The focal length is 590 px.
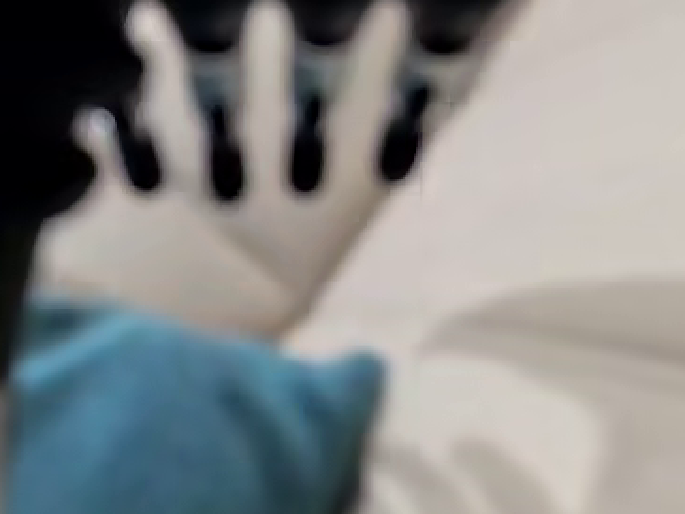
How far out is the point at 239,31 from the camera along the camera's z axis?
11.6 centimetres

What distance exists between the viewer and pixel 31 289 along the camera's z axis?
62mm

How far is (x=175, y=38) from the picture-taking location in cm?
12.2

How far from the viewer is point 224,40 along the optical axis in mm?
118

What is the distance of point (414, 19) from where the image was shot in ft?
0.325

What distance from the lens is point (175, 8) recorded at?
10.3 centimetres

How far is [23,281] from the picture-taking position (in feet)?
0.195

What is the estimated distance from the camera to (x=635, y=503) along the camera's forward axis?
14.1 centimetres
